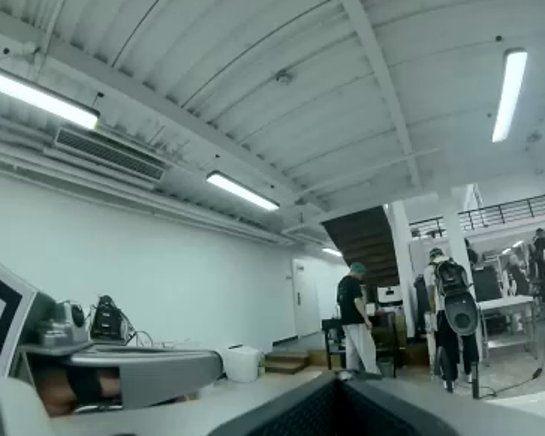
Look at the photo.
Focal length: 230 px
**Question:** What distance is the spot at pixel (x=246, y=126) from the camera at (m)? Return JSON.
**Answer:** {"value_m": 2.37}

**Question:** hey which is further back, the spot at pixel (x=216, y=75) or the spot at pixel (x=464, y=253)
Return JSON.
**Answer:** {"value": "spot at pixel (x=464, y=253)"}

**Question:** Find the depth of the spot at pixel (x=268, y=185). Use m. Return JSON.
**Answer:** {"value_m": 3.44}

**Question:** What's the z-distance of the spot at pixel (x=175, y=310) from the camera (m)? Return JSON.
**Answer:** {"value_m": 3.15}

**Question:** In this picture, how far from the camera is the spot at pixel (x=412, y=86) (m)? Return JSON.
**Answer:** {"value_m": 1.70}

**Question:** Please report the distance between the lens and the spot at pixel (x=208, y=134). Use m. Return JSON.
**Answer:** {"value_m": 2.32}

